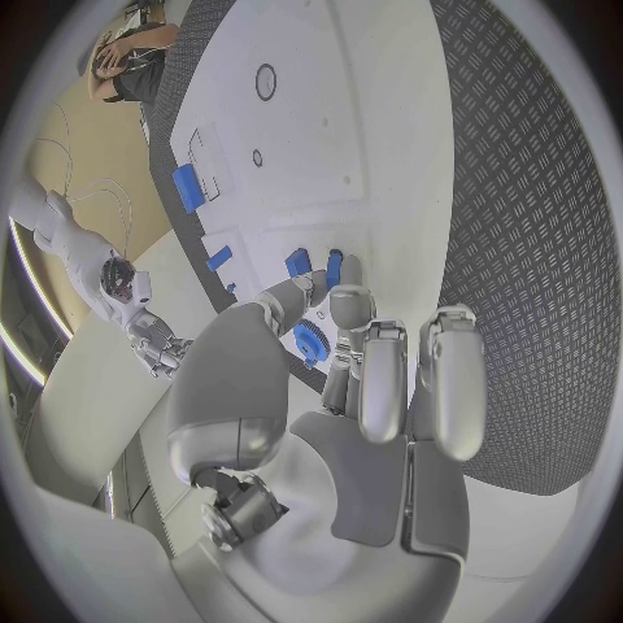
Tell me the depth offset from the spot at x=354, y=123 to the spot at x=327, y=236. Round it. Answer: 6 cm.
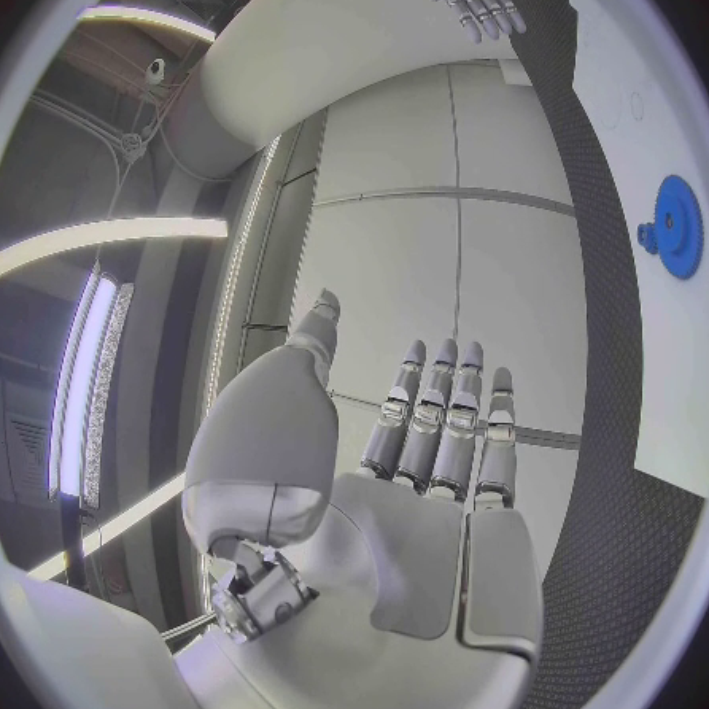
Tell me the depth offset from the spot at x=504, y=172 to the spot at x=193, y=355. Round it. Answer: 57 cm.
